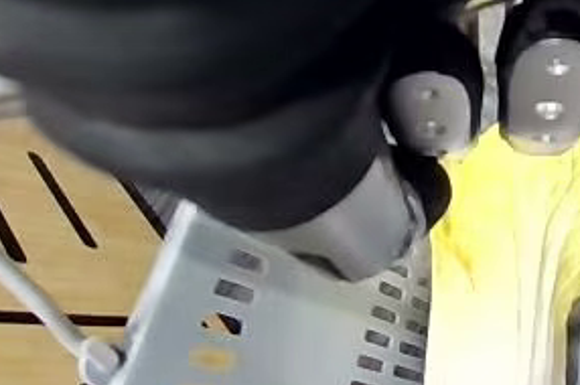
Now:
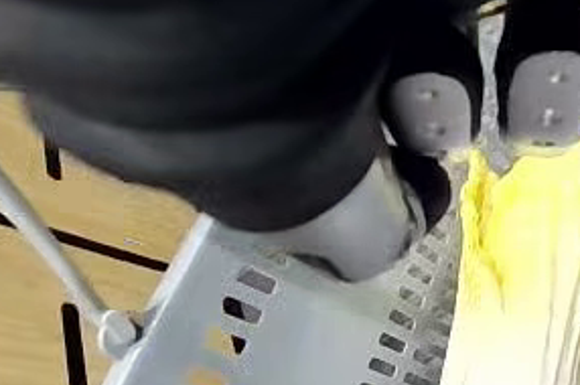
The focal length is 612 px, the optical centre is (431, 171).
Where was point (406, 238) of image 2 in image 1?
on the gripper
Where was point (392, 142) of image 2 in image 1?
on the gripper
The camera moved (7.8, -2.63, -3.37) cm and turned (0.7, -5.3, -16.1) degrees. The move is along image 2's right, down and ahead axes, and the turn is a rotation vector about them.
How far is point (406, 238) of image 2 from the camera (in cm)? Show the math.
Same point in image 1: it moves with the camera, so can't triangulate
Depth by eye ~ 10.7 cm
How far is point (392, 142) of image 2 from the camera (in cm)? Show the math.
Same point in image 1: it moves with the camera, so can't triangulate
Depth by eye ~ 10.2 cm
